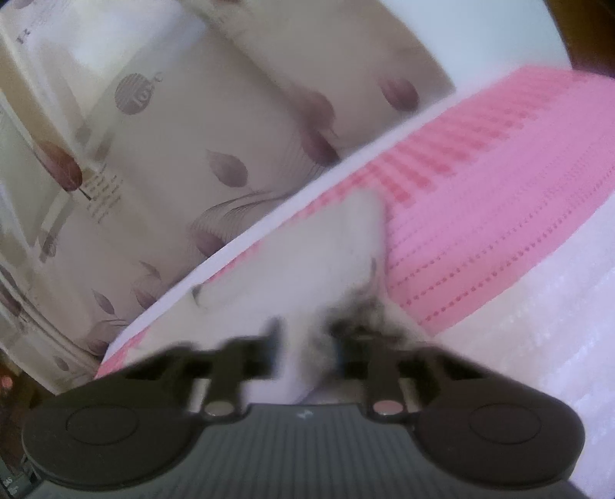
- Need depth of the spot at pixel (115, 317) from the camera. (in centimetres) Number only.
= 63.0
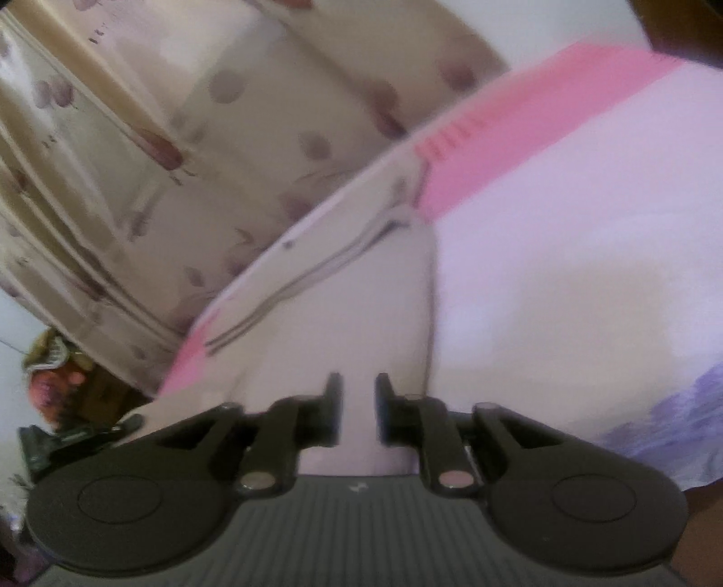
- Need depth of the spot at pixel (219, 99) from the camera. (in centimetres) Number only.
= 53.3
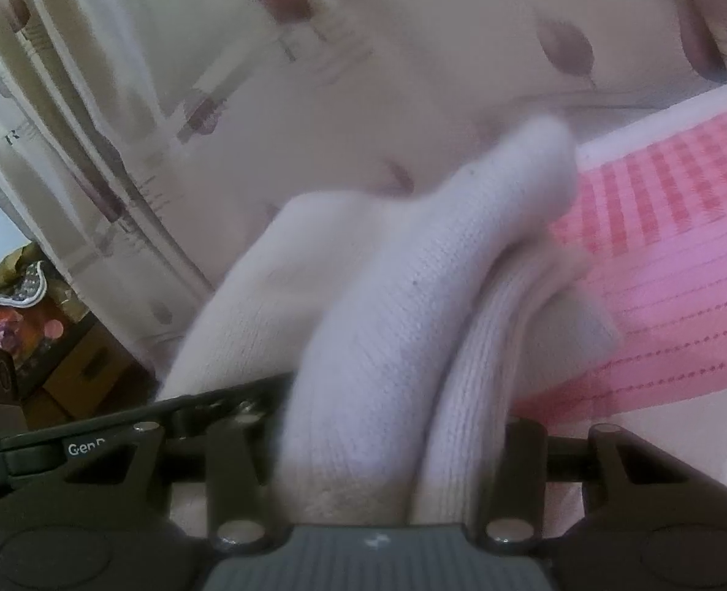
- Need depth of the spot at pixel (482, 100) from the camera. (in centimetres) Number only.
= 47.7
